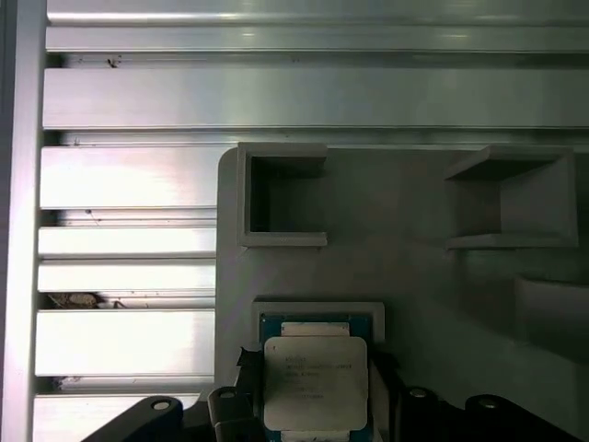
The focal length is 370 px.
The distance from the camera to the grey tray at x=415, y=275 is 17.0 centimetres.
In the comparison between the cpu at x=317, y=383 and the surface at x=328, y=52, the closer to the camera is the cpu at x=317, y=383.
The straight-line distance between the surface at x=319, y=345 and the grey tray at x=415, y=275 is 5.6 centimetres.
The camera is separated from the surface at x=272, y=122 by 18.0 centimetres.
